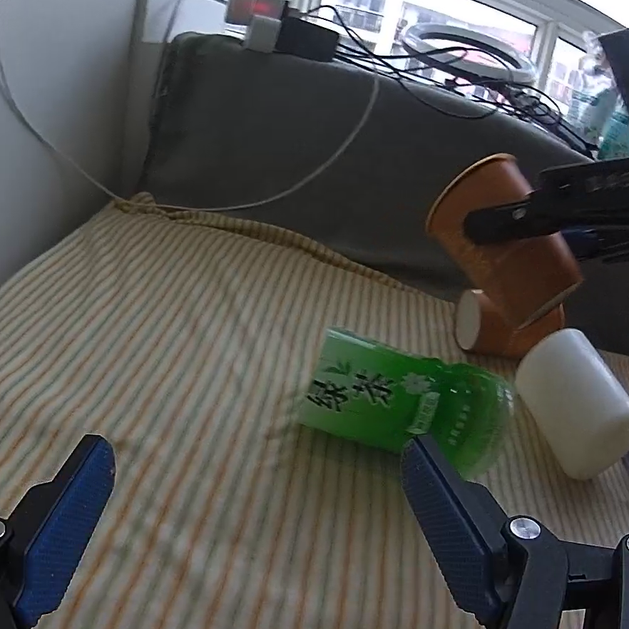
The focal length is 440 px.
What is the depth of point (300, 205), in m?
0.462
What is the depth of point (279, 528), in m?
0.196
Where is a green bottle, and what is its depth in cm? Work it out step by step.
Position in the image: (372, 394)
Edges: (392, 451), (422, 357)
Size in the image = √((422 − 392)² + (451 − 357)²) = 99 px
Actual size ≈ 5.4 cm
Distance from the camera = focal length × actual size / size in the image = 440 × 5.4 / 99 = 24.0 cm
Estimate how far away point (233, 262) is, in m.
0.395
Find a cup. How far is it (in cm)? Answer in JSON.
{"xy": [586, 416], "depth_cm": 22.7}
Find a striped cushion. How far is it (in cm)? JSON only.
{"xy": [257, 586], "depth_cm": 17.0}
